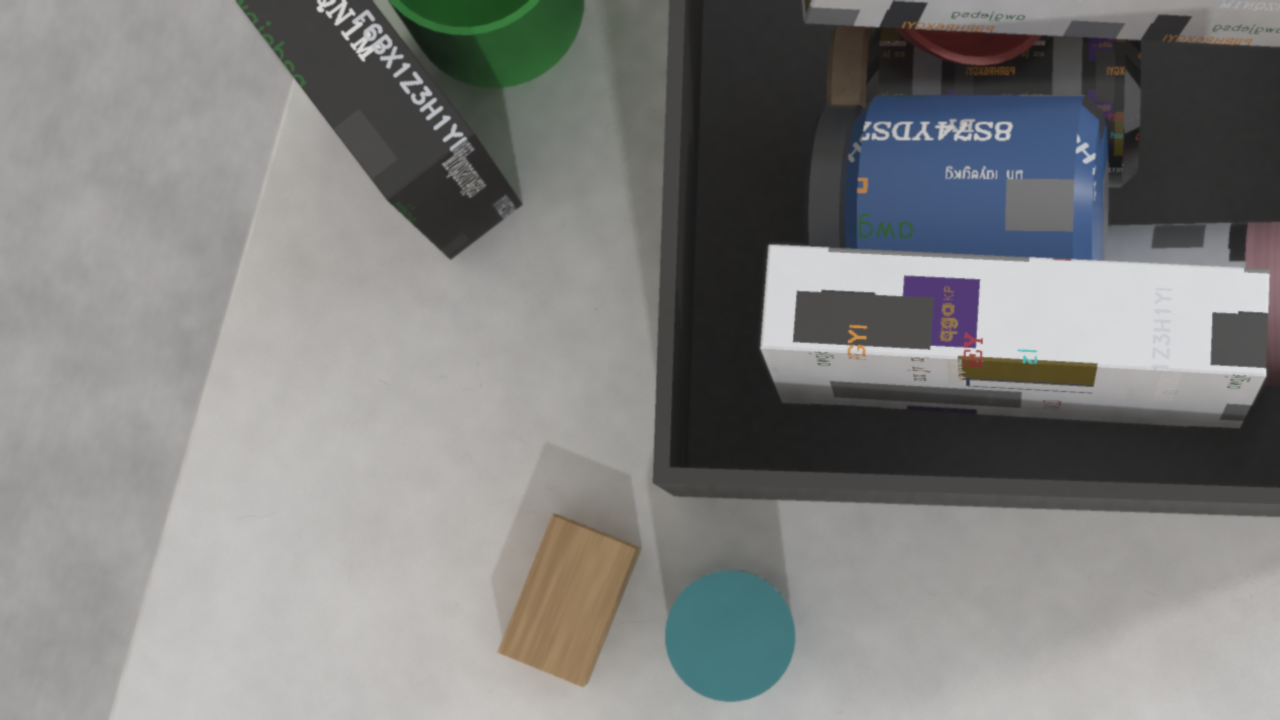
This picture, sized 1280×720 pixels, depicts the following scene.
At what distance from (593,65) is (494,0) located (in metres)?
0.051

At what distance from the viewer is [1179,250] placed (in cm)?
96.4

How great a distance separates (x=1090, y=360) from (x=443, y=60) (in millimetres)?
347

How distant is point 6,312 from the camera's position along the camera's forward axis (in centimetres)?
195.0

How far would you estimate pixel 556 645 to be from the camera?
3.312 ft

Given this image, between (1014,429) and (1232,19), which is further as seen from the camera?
(1014,429)

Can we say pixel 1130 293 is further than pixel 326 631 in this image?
No

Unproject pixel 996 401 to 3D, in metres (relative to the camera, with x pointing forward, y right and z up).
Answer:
(0.853, 0.123, -0.014)

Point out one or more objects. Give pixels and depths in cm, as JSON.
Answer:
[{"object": "jar", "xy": [961, 176], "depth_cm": 86.2}, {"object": "cylinder", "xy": [730, 635], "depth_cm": 97.3}]

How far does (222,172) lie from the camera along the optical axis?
1951mm

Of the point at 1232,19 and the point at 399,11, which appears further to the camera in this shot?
the point at 399,11

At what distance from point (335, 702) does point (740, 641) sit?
0.186 metres

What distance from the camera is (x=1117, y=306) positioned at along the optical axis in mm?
790

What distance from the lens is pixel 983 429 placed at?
3.403 ft

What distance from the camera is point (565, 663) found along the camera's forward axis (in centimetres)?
100.9

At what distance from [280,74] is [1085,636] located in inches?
42.97

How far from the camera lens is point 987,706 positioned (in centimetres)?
103.1

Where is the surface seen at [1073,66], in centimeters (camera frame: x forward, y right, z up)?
(92.6, 16.3, 11.0)
